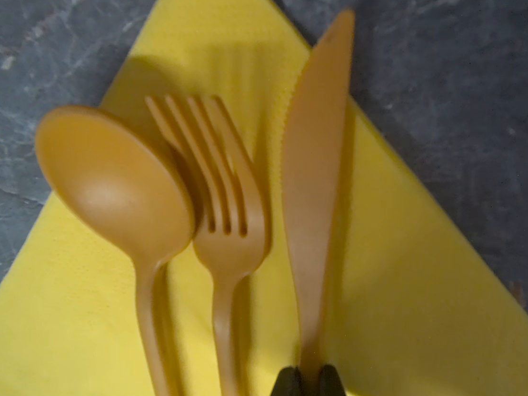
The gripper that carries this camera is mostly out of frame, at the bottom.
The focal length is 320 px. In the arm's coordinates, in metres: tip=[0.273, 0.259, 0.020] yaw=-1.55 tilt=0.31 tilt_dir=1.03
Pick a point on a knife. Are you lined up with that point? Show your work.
Knife: at (313, 156)
Spot straight below the gripper: (306, 389)
Error right in the picture ≈ 0.002 m
Error up in the picture ≈ 0.065 m
Picture right, in the arm's axes = (cos(yaw), sin(yaw)) = (cos(-1.55), sin(-1.55)) = (0.021, -1.000)
Picture up, in the arm's axes = (-sin(yaw), cos(yaw)) = (1.000, 0.021)
Move = error right × picture right + error up × picture up = 0.002 × (0.021, -1.000) + 0.065 × (1.000, 0.021) = (0.065, -0.001) m
New position = tip + move = (0.273, 0.259) + (0.065, -0.001) = (0.338, 0.258) m
Length of the move = √(0.065² + (-0.001)²) = 0.065 m
Lined up (within 0.02 m)? 0.065 ≥ 0.02, so no
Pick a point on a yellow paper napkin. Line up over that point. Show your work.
Yellow paper napkin: at (430, 304)
Spot straight below the gripper: (306, 389)
Error right in the picture ≈ 0.033 m
Error up in the picture ≈ 0.029 m
Picture right, in the arm's axes = (cos(yaw), sin(yaw)) = (cos(-1.55), sin(-1.55)) = (0.021, -1.000)
Picture up, in the arm's axes = (-sin(yaw), cos(yaw)) = (1.000, 0.021)
Move = error right × picture right + error up × picture up = 0.033 × (0.021, -1.000) + 0.029 × (1.000, 0.021) = (0.030, -0.032) m
New position = tip + move = (0.273, 0.259) + (0.030, -0.032) = (0.303, 0.227) m
Length of the move = √(0.030² + (-0.032)²) = 0.044 m
Lined up to begin with (within 0.02 m)? 0.044 ≥ 0.02, so no
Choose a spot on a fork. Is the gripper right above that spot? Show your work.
Fork: at (229, 230)
Spot straight below the gripper: (306, 389)
Error right in the picture ≈ -0.020 m
Error up in the picture ≈ 0.045 m
Picture right, in the arm's axes = (cos(yaw), sin(yaw)) = (cos(-1.55), sin(-1.55)) = (0.021, -1.000)
Picture up, in the arm's axes = (-sin(yaw), cos(yaw)) = (1.000, 0.021)
Move = error right × picture right + error up × picture up = -0.020 × (0.021, -1.000) + 0.045 × (1.000, 0.021) = (0.045, 0.021) m
New position = tip + move = (0.273, 0.259) + (0.045, 0.021) = (0.318, 0.280) m
Length of the move = √(0.045² + 0.021²) = 0.050 m
Lined up (within 0.02 m)? 0.050 ≥ 0.02, so no
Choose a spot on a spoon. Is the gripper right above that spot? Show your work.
Spoon: at (114, 186)
Spot straight below the gripper: (306, 389)
Error right in the picture ≈ -0.047 m
Error up in the picture ≈ 0.057 m
Picture right, in the arm's axes = (cos(yaw), sin(yaw)) = (cos(-1.55), sin(-1.55)) = (0.021, -1.000)
Picture up, in the arm's axes = (-sin(yaw), cos(yaw)) = (1.000, 0.021)
Move = error right × picture right + error up × picture up = -0.047 × (0.021, -1.000) + 0.057 × (1.000, 0.021) = (0.056, 0.048) m
New position = tip + move = (0.273, 0.259) + (0.056, 0.048) = (0.329, 0.307) m
Length of the move = √(0.056² + 0.048²) = 0.074 m
Lined up (within 0.02 m)? 0.074 ≥ 0.02, so no
